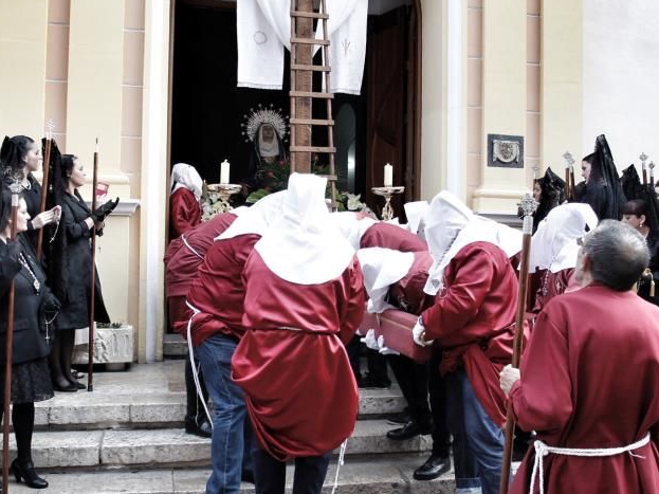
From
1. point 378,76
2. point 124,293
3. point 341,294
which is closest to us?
point 341,294

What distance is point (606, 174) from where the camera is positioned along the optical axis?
258 inches

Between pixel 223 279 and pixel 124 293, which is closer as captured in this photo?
pixel 223 279

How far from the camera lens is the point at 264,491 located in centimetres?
391

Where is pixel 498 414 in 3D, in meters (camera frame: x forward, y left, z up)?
(4.08, -0.93, -0.92)

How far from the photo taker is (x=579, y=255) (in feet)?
9.15

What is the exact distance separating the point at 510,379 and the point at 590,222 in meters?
2.56

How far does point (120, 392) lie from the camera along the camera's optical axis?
5521mm

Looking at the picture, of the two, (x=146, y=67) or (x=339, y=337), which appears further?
(x=146, y=67)

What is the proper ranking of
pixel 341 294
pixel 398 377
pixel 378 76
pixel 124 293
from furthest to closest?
1. pixel 378 76
2. pixel 124 293
3. pixel 398 377
4. pixel 341 294

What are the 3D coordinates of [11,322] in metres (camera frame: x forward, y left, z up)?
(4.08, 1.82, -0.43)

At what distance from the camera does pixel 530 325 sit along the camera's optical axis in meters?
4.47

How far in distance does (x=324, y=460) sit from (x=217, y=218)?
1.78m

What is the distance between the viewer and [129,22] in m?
6.98

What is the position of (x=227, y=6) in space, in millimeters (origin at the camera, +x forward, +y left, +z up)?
(10163, 1428, 3369)

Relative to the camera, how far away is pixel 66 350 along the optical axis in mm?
5666

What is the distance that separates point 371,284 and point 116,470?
2.09 metres

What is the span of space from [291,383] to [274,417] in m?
0.19

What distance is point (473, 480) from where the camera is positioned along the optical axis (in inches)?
172

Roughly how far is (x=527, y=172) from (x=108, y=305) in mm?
4611

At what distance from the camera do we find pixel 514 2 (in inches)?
317

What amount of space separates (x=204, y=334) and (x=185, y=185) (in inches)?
112

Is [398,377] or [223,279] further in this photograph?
[398,377]
